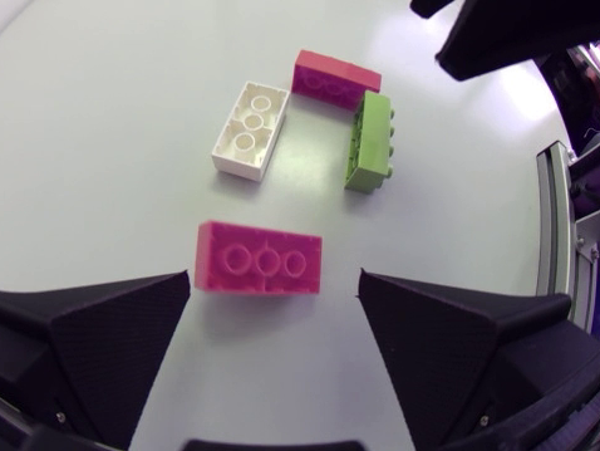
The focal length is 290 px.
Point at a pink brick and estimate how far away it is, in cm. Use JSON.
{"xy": [259, 256], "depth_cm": 13.4}
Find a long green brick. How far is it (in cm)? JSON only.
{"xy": [368, 142], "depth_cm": 16.3}
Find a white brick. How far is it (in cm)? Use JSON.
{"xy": [249, 128], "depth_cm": 17.5}
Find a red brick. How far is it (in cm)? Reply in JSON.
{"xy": [337, 79], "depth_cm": 18.5}
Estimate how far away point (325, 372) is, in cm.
14.8
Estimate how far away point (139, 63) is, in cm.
22.2
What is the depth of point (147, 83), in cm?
21.3
